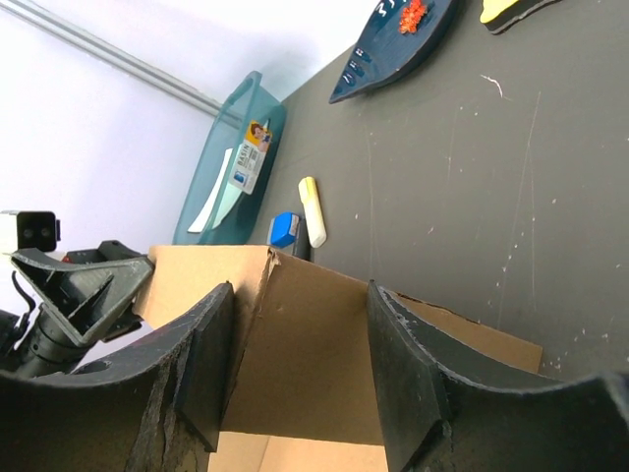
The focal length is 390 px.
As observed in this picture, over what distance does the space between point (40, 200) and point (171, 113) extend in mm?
324

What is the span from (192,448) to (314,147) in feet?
1.723

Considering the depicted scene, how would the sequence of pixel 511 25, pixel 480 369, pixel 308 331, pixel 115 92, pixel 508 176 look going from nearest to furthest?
1. pixel 480 369
2. pixel 308 331
3. pixel 508 176
4. pixel 511 25
5. pixel 115 92

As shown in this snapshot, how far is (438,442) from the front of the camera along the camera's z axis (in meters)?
0.072

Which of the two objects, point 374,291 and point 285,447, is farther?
point 285,447

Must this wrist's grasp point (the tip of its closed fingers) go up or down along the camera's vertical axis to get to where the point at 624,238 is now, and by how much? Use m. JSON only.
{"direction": "up", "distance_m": 0.021}

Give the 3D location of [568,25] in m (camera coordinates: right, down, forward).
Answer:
(0.185, -0.156, 0.278)

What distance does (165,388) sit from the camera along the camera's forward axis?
0.236ft

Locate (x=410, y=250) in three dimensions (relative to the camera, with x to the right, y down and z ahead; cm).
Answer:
(8.3, 0.9, 33.5)

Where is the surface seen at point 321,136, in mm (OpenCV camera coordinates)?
(11, -152, 568)

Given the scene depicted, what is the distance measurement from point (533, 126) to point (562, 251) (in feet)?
0.327

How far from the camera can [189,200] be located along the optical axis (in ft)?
2.709

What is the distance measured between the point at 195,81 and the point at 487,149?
73.4 centimetres

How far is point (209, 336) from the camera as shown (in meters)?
0.103

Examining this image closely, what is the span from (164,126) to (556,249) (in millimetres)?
838

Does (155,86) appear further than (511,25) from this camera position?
Yes

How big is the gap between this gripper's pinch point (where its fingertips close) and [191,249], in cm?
10.2

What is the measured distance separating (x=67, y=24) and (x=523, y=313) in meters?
0.931

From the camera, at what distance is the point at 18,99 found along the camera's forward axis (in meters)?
0.721

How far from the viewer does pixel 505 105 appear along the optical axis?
0.301 metres

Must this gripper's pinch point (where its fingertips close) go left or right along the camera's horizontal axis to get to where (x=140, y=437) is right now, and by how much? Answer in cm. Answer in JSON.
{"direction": "left", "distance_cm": 2.4}

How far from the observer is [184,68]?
2.666 feet

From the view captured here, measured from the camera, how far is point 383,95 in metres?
0.460

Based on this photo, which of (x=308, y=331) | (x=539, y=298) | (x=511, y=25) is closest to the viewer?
(x=308, y=331)

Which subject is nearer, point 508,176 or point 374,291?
point 374,291

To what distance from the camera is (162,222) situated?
84.7 cm

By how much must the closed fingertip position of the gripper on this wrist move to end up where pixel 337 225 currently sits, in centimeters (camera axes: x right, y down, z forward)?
(3.0, -3.6, 29.8)
